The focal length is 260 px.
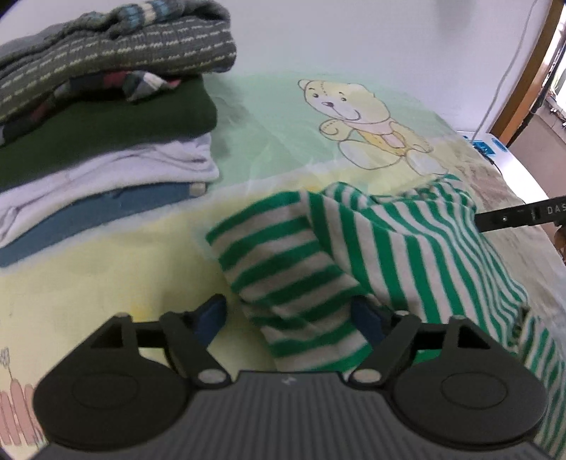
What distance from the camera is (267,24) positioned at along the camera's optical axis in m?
0.295

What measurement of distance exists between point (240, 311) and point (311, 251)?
0.059m

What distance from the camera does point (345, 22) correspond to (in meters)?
0.336

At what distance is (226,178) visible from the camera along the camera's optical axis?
0.225m

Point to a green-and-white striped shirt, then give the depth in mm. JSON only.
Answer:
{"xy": [354, 247], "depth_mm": 153}

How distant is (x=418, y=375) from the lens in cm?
5.7

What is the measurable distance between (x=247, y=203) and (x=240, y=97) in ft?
0.640

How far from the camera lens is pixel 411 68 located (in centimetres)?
47.9

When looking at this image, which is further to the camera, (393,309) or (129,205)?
(129,205)

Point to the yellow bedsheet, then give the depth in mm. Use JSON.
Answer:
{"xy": [106, 269], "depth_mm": 154}

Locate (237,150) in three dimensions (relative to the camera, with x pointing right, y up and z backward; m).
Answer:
(-0.057, 0.087, -0.250)

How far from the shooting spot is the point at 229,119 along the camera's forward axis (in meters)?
0.281

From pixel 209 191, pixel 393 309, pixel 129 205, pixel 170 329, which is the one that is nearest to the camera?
pixel 170 329

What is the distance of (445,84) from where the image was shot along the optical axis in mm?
569

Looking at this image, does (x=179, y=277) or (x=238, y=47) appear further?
(x=238, y=47)

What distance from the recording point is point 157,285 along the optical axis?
0.517 ft

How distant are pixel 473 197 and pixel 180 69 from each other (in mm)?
352

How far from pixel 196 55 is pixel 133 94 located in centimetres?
4.7

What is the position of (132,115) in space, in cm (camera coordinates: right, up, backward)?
(-10.2, 7.6, -13.1)
